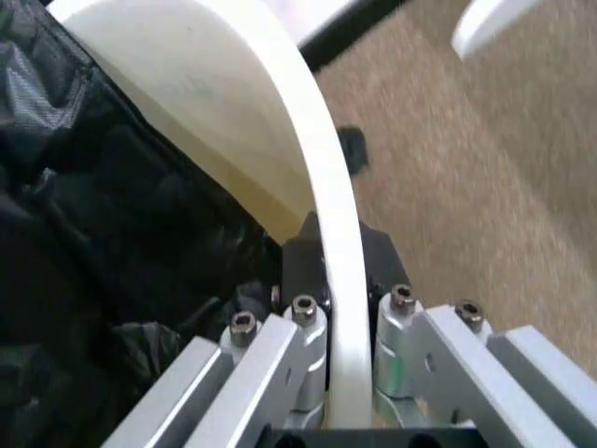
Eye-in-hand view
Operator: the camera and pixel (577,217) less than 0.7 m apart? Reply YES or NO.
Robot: YES
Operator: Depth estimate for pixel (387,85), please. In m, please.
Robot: 0.438 m
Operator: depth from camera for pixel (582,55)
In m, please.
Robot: 0.364 m
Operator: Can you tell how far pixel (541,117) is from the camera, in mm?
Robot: 365 mm
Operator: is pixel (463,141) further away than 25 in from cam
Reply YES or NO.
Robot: NO
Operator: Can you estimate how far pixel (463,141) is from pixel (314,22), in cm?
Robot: 23.2 cm
